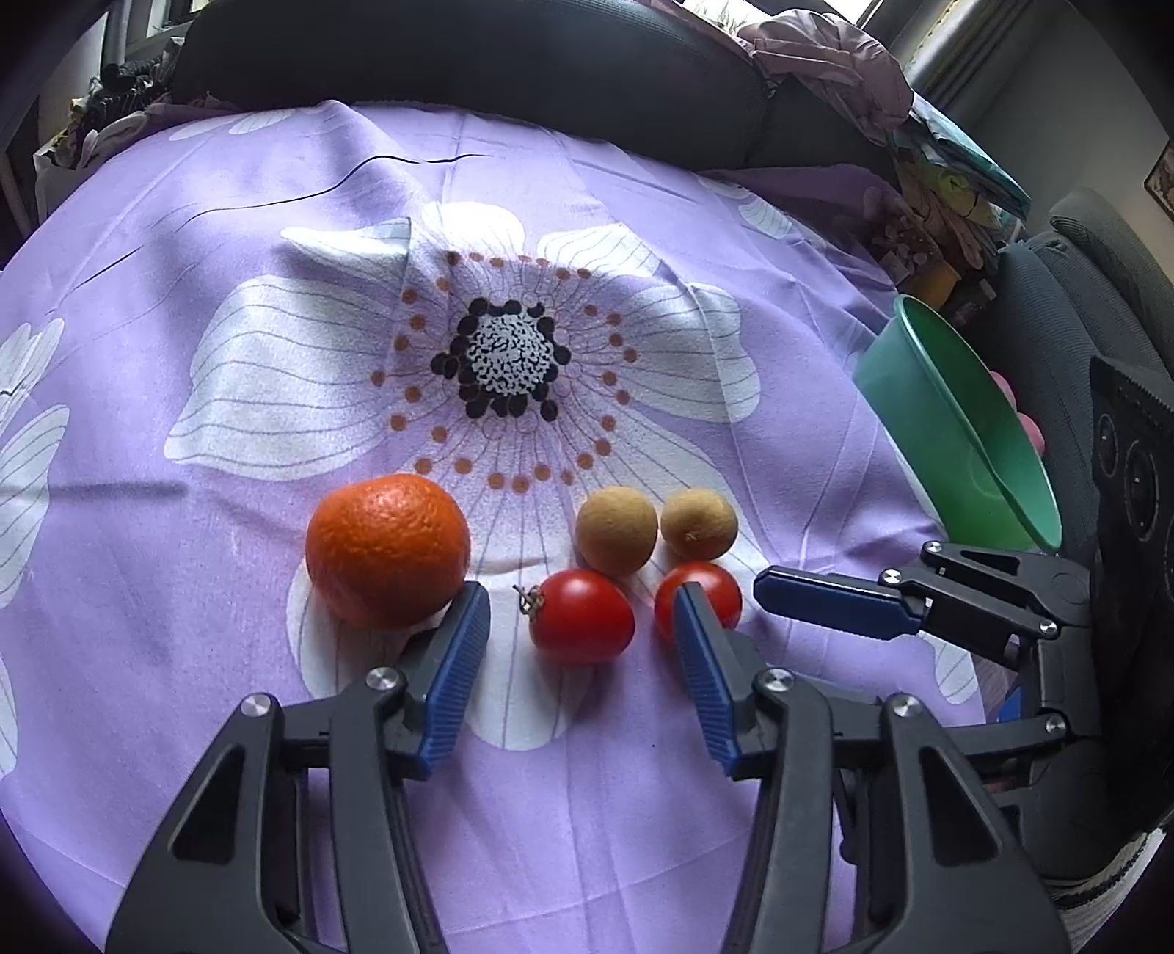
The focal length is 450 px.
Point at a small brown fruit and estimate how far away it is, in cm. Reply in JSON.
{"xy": [617, 518], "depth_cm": 13.3}
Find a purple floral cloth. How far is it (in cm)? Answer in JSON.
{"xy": [271, 310], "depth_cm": 11.5}
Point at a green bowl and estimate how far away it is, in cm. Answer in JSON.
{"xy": [960, 435], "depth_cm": 16.2}
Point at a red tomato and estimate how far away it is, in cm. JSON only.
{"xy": [580, 617], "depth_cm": 11.2}
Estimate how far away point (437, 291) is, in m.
0.147
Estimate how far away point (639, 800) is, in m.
0.105
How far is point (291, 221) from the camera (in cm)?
16.5
